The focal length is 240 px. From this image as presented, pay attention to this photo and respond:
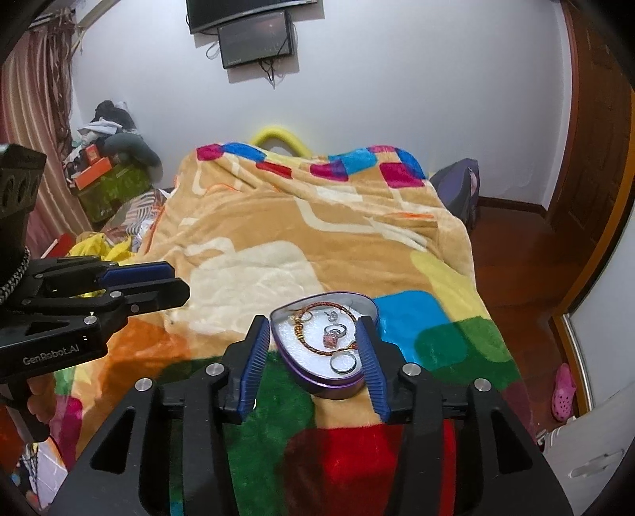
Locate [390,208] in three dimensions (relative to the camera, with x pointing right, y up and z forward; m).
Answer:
(0.184, 0.123, 0.524)

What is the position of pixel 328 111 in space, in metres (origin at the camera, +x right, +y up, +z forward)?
(0.112, 0.858, 1.196)

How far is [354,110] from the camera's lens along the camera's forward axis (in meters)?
1.171

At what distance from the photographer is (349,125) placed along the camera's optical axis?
4.060 ft

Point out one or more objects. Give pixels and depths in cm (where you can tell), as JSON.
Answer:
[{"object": "braided copper bracelet", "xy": [313, 347]}, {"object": "pink-stone ring", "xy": [331, 339]}, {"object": "purple heart-shaped tin", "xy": [329, 387], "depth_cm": 16.7}, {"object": "backpack", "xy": [460, 191], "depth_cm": 111.0}, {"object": "silver ring", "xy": [343, 363]}]

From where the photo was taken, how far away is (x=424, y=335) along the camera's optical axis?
218mm

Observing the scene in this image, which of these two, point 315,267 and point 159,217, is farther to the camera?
point 159,217

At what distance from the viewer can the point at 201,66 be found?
39.93 inches

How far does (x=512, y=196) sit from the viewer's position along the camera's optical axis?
4.325ft

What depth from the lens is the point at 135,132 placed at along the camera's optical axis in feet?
4.165

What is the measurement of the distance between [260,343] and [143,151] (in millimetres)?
1853

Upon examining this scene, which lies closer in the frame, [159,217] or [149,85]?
[159,217]

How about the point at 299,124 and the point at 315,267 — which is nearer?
the point at 315,267

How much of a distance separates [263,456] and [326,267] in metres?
0.227

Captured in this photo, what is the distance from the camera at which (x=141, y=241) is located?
0.637 metres

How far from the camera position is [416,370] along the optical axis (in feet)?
0.243

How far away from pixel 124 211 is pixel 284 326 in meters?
1.275

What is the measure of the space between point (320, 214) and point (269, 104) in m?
1.192
